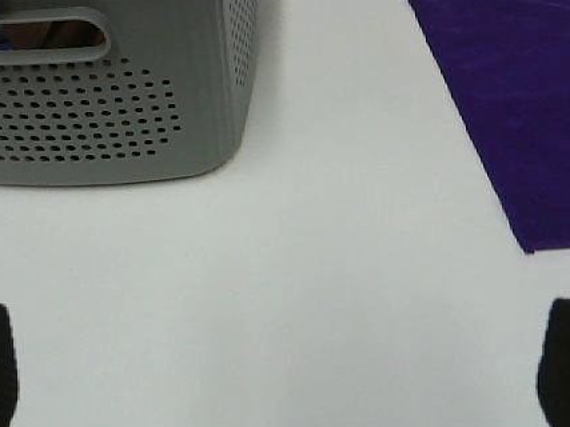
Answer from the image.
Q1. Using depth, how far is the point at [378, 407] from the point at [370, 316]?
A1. approx. 55mm

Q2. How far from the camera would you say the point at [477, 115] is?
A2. approx. 497mm

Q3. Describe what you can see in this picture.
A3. A grey plastic basket with rows of small holes and a handle opening sits at the top left of a white surface. A dark purple cloth lies at the right, and most of the surface between them is empty. Dark tips, probably the gripper's fingers, show at the lower left and right edges.

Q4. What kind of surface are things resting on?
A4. They are resting on a plain, smooth white surface.

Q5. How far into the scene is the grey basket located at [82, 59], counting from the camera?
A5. approx. 365mm

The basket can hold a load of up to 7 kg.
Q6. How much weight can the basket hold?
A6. The basket can hold up to 7 kg.

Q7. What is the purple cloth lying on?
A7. The purple cloth is lying on the white surface.

